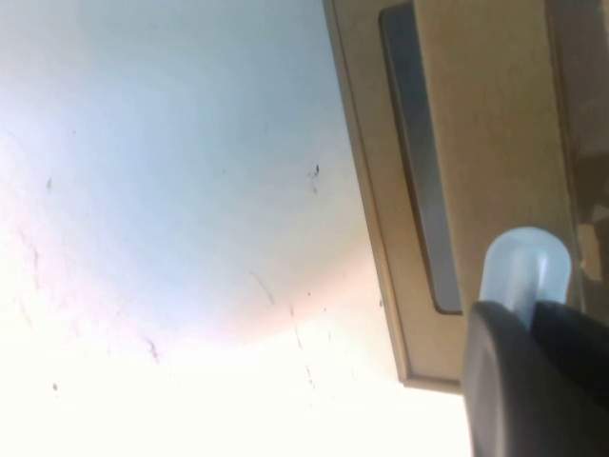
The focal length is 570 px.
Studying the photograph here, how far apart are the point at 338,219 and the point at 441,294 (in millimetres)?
79

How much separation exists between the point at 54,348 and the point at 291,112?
7.06 inches

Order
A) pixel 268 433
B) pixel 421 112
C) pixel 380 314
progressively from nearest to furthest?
pixel 268 433
pixel 421 112
pixel 380 314

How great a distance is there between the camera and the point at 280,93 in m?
0.310

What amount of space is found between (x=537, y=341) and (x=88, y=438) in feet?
0.520

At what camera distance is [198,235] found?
9.93 inches

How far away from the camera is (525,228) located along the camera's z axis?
123 millimetres

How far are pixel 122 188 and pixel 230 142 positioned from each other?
68mm

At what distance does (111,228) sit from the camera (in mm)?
218

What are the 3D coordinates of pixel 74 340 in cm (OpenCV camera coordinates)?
(-7.7, 3.7, 20.2)

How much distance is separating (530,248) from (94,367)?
0.155 metres

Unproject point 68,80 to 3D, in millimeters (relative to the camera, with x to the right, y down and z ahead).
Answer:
(-82, -56, 210)

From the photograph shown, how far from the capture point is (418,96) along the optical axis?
0.322 m

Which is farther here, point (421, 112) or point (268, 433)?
point (421, 112)

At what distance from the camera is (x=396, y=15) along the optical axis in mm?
314

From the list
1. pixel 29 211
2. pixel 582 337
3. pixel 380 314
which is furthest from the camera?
pixel 380 314

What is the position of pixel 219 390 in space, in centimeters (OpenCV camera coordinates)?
(-3.4, 6.8, 25.3)

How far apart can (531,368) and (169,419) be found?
0.577 ft

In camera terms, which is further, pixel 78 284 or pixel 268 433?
pixel 268 433

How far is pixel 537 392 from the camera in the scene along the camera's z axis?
0.080 m

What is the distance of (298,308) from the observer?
0.304 meters

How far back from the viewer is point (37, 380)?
190mm

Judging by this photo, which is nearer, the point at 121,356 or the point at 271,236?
the point at 121,356
